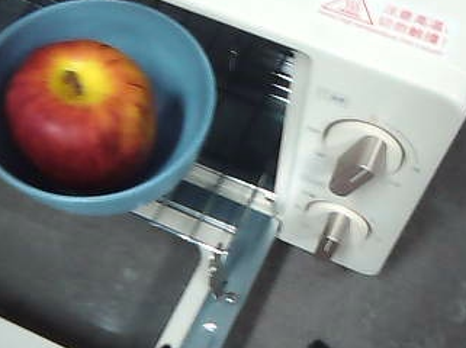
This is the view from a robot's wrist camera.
**Question:** How wide is the apple near 82,112, so I know how far to open the claw (mm)? Answer in JSON.
**Answer:** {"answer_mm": 72}

**Question:** Work out how far the apple near 82,112 is from the camera's viewpoint. Give it in mm. Answer in JSON.
**Answer:** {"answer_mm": 307}

**Question:** Estimate the distance between the camera and the bowl near 177,81. Give it in mm. Answer in JSON.
**Answer:** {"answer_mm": 356}

**Question:** Report the point-to-point distance between the bowl near 177,81 and the apple near 82,112. Give it in mm. Answer in JSON.
**Answer:** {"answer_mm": 68}

